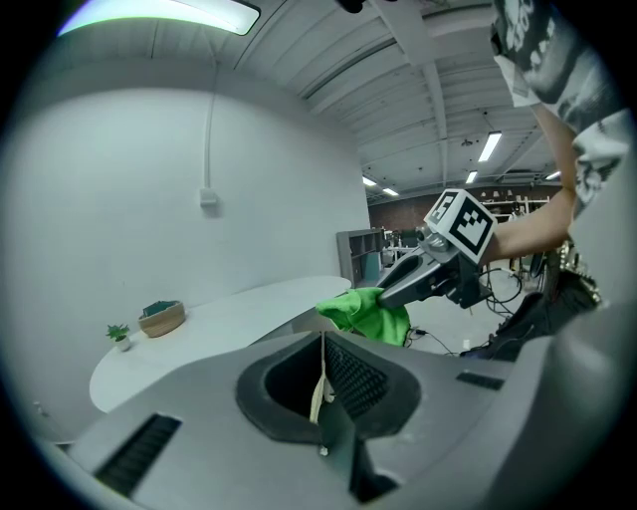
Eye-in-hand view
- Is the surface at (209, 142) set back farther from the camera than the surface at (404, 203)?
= No
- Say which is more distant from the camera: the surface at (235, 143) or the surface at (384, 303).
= surface at (235, 143)
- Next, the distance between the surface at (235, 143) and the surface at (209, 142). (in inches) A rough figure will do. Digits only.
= 7
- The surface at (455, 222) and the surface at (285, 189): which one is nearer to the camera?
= surface at (455, 222)
